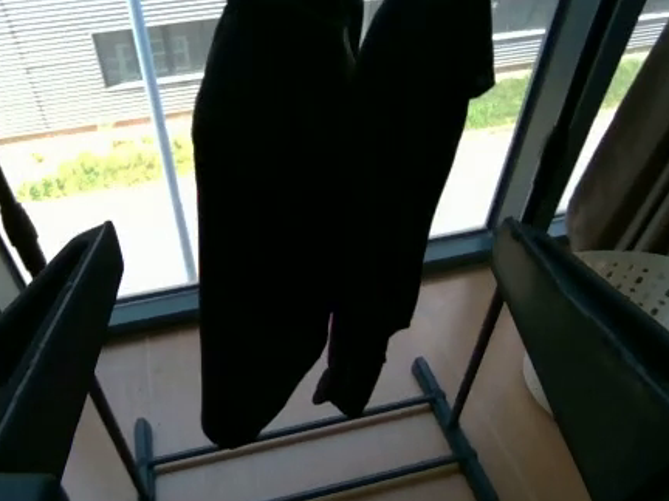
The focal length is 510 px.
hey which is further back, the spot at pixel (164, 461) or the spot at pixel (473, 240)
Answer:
The spot at pixel (473, 240).
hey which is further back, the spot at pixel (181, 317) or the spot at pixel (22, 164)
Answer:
The spot at pixel (181, 317).
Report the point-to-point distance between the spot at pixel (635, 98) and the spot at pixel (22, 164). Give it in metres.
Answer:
1.57 m.
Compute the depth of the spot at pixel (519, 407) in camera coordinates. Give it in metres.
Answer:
1.35 m.
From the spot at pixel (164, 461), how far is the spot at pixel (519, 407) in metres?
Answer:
0.90 m.
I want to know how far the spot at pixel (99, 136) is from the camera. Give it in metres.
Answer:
1.26 m.
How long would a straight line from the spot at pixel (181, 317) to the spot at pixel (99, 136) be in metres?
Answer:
0.60 m.
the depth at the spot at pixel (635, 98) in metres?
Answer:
1.35 m.
